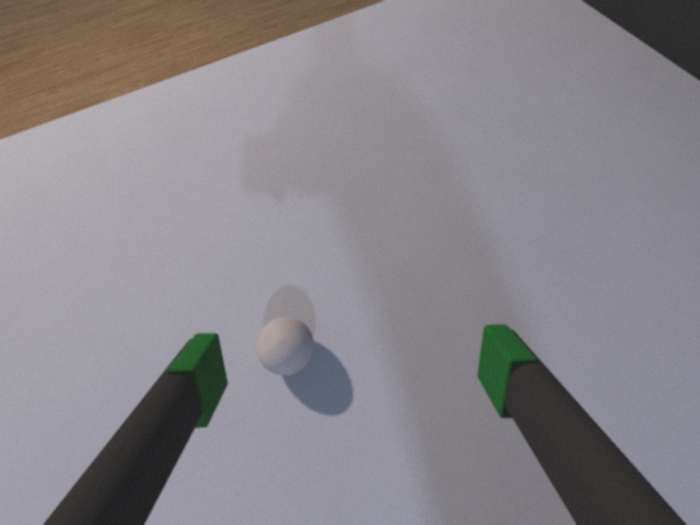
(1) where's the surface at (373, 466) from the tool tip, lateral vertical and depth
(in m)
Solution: right: 0.02, then down: 0.15, then forward: 0.07
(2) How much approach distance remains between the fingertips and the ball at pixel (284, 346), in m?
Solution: 0.09
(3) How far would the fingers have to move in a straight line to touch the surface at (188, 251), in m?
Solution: 0.24
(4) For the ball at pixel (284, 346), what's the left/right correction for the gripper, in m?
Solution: left: 0.04
